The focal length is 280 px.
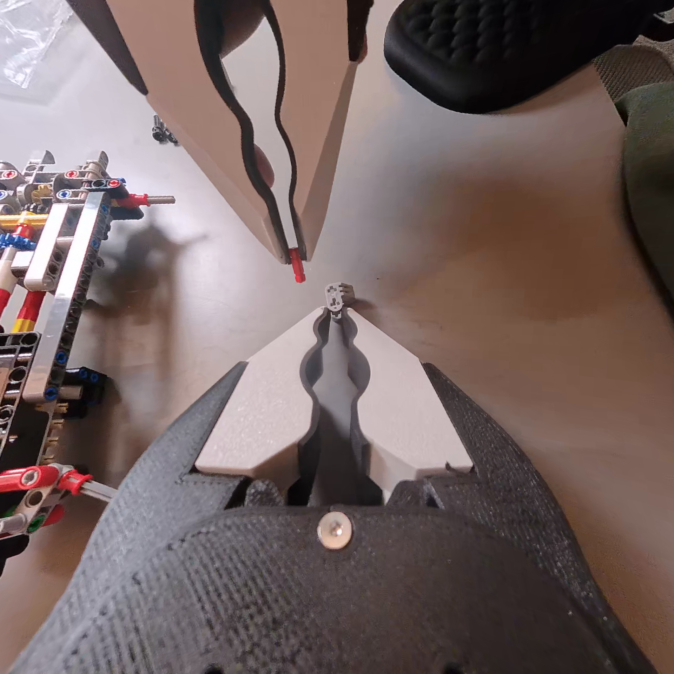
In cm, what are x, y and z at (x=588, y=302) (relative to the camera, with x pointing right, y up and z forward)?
(13.0, 1.8, 14.6)

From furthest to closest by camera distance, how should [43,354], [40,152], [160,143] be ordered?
[160,143]
[40,152]
[43,354]

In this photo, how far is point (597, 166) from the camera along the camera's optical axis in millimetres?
169

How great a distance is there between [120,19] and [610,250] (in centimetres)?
22.0

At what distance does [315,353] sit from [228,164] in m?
0.068

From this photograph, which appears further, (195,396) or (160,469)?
(195,396)

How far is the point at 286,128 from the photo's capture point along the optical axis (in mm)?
88

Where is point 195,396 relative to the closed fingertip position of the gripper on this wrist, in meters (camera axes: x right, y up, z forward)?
(-0.078, -0.047, 0.003)

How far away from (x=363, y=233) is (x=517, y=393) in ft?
0.400

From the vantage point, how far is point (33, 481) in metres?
0.103

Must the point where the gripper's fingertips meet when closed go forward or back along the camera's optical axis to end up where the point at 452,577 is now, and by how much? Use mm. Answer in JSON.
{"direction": "back", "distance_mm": 108}

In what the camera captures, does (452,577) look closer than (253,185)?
Yes

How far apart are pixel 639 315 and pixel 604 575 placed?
118 mm

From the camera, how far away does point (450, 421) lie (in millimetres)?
76

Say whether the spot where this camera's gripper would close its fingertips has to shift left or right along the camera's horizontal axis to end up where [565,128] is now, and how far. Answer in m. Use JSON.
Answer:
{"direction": "right", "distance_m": 0.145}

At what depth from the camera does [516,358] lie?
0.464ft

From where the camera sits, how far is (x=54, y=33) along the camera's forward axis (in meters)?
0.257

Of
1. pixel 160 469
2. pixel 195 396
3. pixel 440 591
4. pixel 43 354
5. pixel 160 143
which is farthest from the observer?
pixel 160 143

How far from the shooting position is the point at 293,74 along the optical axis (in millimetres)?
81

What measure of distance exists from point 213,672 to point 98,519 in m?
0.155

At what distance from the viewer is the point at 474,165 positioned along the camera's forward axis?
0.591 ft

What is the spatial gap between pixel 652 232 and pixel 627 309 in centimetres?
3.8

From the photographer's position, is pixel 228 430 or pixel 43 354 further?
pixel 43 354

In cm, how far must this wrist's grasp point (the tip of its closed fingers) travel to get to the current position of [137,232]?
15.7

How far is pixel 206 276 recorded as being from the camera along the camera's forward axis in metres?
0.179

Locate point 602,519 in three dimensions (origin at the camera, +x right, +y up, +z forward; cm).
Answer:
(11.0, -7.6, 11.8)

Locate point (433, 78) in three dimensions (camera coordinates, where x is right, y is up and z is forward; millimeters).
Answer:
(65, 174, 191)
